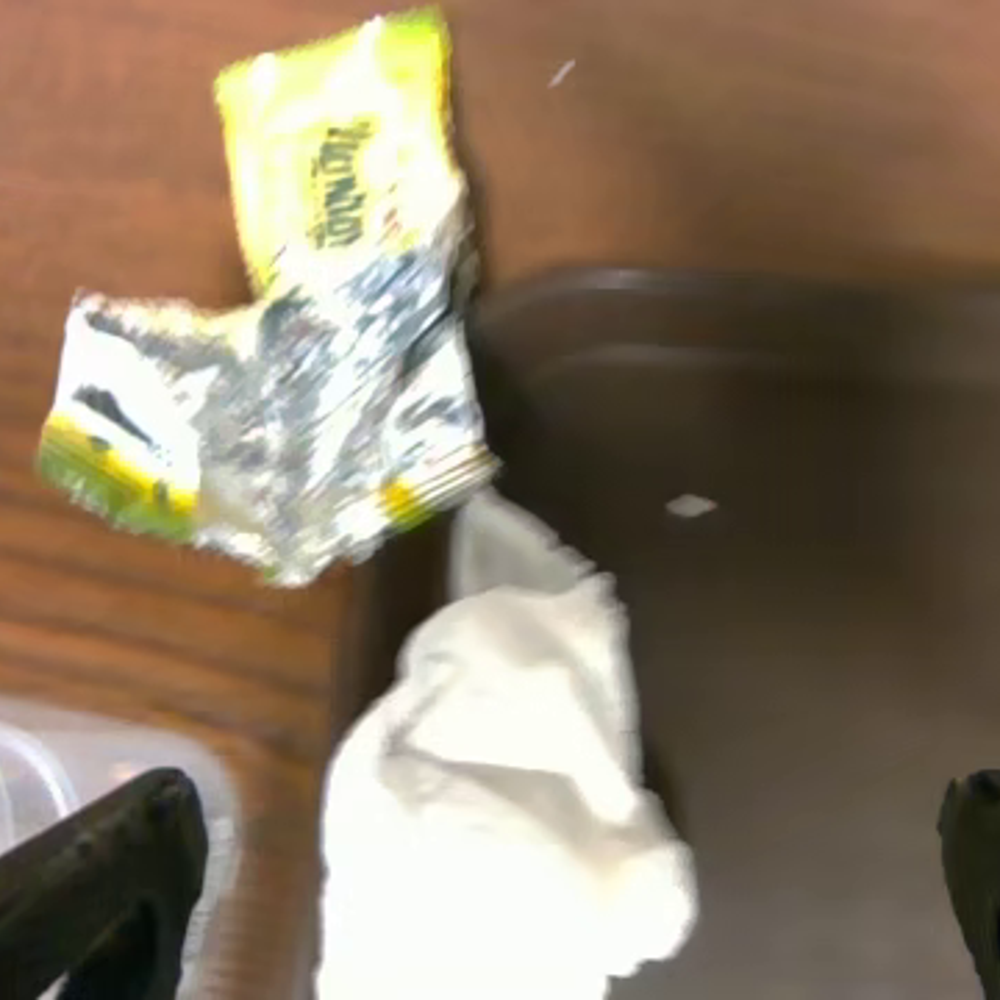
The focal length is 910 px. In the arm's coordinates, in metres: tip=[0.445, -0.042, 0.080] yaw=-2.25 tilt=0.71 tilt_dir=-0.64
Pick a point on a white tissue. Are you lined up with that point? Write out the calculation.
White tissue: at (509, 893)
Going straight down, the gripper lands at: (584, 786)
Offset right in the picture ~ -0.013 m
Offset up in the picture ~ -0.018 m
Picture right, in the arm's axes = (cos(yaw), sin(yaw)) = (cos(-2.25), sin(-2.25)) = (-0.628, -0.778)
Picture up, in the arm's axes = (-sin(yaw), cos(yaw)) = (0.778, -0.628)
Move = offset right * picture right + offset up * picture up = -0.013 * (-0.628, -0.778) + (-0.018) * (0.778, -0.628) = (-0.006, 0.021) m
Target = tip + move = (0.445, -0.042) + (-0.006, 0.021) = (0.439, -0.021) m
Distance to move = sqrt((-0.006)**2 + 0.021**2) = 0.022 m
Lined up (within 0.02 m)? 0.022 >= 0.02, so no
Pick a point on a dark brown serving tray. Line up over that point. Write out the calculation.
Dark brown serving tray: at (929, 612)
Going straight down, the gripper lands at: (584, 786)
Offset right in the picture ~ 0.068 m
Offset up in the picture ~ 0.033 m
Picture right, in the arm's axes = (cos(yaw), sin(yaw)) = (cos(-2.25), sin(-2.25)) = (-0.628, -0.778)
Picture up, in the arm's axes = (-sin(yaw), cos(yaw)) = (0.778, -0.628)
Move = offset right * picture right + offset up * picture up = 0.068 * (-0.628, -0.778) + 0.033 * (0.778, -0.628) = (-0.017, -0.074) m
Target = tip + move = (0.445, -0.042) + (-0.017, -0.074) = (0.428, -0.116) m
Distance to move = sqrt((-0.017)**2 + (-0.074)**2) = 0.076 m
Lined up to begin with (within 0.02 m)? 0.076 >= 0.02, so no
